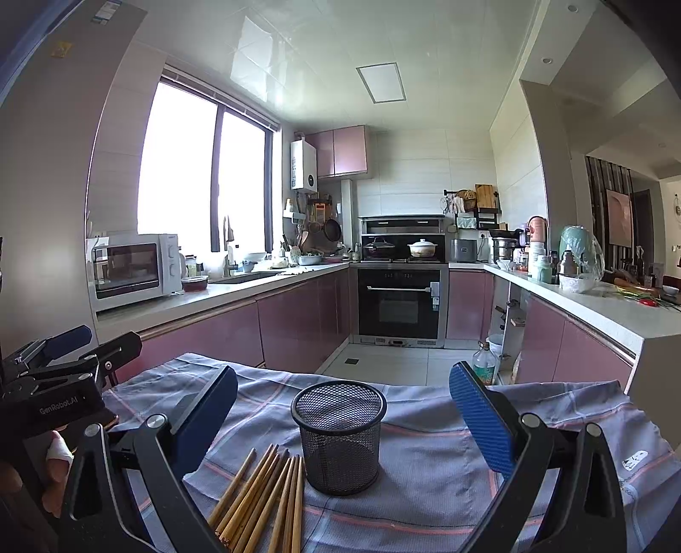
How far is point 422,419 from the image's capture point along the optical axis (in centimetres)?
32.0

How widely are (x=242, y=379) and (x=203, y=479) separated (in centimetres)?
24.5

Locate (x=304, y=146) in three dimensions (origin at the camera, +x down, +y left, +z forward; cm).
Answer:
(-153.4, 39.1, 238.7)

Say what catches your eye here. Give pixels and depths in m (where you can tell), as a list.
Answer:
- oven (400, 302): 2.370 m
- upright black mesh cup (339, 436)
- checked cloth (425, 459): 0.251 m
- bottle (483, 361): 1.510 m
- microwave (132, 268): 0.717 m

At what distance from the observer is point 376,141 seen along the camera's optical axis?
2.66 m

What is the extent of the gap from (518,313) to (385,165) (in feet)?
7.09

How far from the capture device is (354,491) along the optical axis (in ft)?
0.69

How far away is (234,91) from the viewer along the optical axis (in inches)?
59.49

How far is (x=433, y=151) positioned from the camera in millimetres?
2484

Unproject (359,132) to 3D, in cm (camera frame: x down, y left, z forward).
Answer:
(-176.2, -18.3, 244.6)

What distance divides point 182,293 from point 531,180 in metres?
2.27

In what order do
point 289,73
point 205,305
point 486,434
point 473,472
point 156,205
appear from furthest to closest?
1. point 289,73
2. point 156,205
3. point 205,305
4. point 473,472
5. point 486,434

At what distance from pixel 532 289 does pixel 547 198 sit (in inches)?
31.35

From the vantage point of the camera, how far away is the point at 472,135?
2.29 metres

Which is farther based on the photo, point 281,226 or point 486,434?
point 281,226

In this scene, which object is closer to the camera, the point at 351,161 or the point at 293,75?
the point at 293,75

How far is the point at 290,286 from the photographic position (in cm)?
145.7

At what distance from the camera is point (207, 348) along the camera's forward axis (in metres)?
0.85
